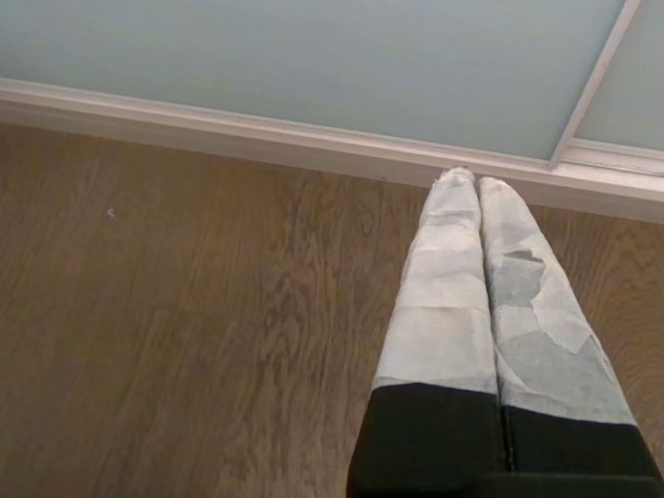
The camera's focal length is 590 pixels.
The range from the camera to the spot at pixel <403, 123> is 0.67 m.
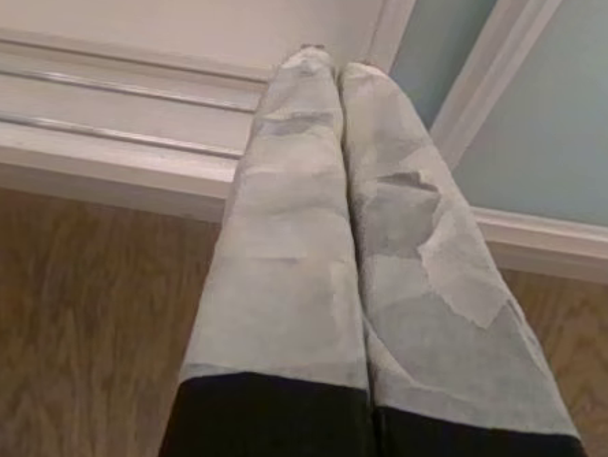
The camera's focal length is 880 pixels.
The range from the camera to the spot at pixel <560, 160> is 0.55 m.
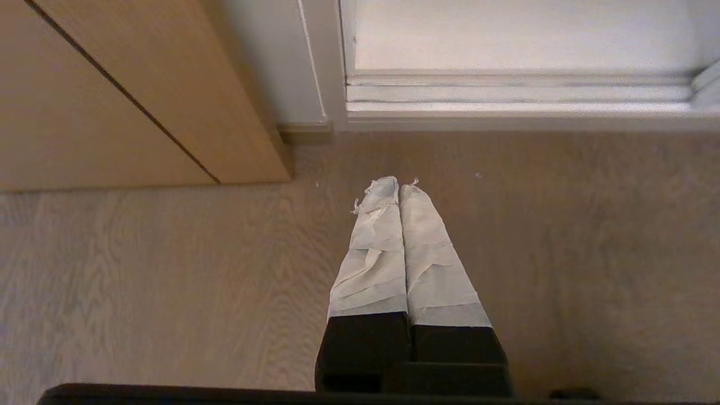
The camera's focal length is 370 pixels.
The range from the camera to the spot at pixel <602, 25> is 0.80 m.
